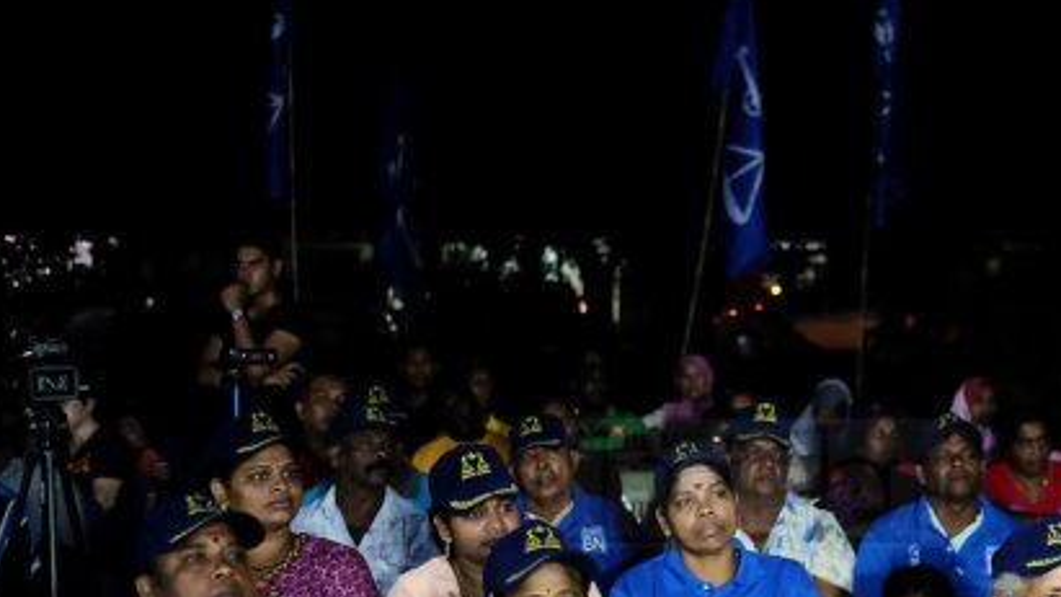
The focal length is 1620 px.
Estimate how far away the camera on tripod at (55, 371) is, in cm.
603.5
